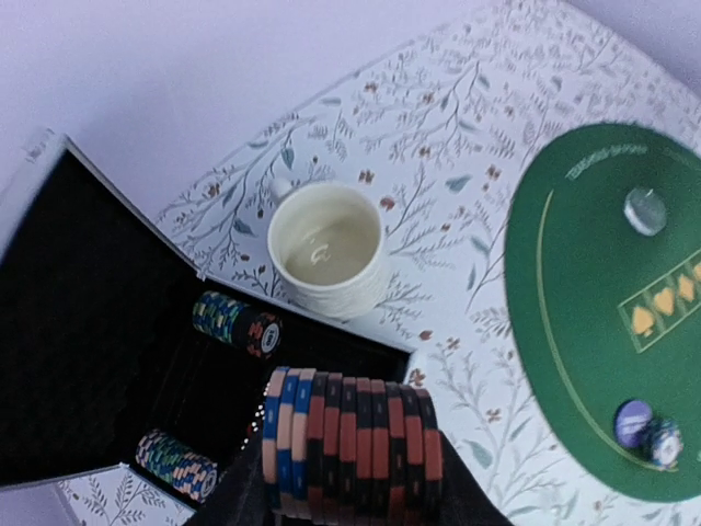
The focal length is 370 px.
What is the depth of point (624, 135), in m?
0.39
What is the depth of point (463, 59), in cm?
46.5
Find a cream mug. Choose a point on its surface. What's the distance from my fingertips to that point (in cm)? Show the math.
Where the fingertips would meet: at (348, 446), depth ~ 9.4 cm
Cream mug: at (326, 251), depth ~ 35.9 cm
Ahead = object depth - fingertip depth = 35.9 - 9.4 = 26.5 cm
Right of the fingertips ~ -2.0 cm
Down from the fingertips ~ -5.8 cm
Distance = sqrt(ahead**2 + right**2 + down**2) = sqrt(26.5**2 + (-2.0)**2 + (-5.8)**2) = 27.2 cm
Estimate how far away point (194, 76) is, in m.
0.32
